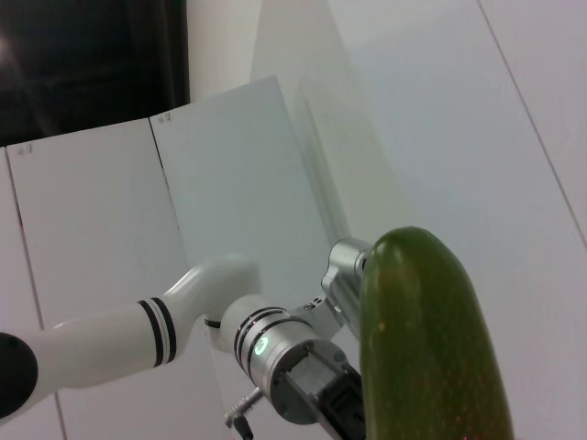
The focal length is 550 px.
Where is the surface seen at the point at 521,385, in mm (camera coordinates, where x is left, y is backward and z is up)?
(-288, -729, -213)

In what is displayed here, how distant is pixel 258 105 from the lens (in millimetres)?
1318

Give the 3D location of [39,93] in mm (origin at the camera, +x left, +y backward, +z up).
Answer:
(1526, -3296, 759)

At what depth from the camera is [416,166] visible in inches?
32.43

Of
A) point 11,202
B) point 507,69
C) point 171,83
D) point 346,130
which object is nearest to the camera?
point 507,69

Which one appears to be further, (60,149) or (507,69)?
(60,149)

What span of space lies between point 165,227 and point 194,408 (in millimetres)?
399

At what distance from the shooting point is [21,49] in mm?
2951

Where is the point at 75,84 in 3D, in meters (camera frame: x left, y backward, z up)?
(1.319, -3.301, 0.809)

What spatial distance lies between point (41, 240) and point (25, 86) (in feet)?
7.66

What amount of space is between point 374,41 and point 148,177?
2.210ft

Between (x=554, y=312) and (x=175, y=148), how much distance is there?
0.94 metres

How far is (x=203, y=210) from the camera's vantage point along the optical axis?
1.27 metres

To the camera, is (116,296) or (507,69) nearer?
(507,69)

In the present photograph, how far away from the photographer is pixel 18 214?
129.3 centimetres

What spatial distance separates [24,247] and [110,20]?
78.03 inches

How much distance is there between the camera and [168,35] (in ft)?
7.96

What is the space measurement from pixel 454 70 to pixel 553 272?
0.872 feet

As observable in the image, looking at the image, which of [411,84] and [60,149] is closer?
[411,84]

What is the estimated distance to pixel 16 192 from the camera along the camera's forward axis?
131.0 cm

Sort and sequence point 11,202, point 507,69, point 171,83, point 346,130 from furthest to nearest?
point 171,83, point 11,202, point 346,130, point 507,69

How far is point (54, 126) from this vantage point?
3602mm

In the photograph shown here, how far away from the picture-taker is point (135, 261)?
125.1 centimetres
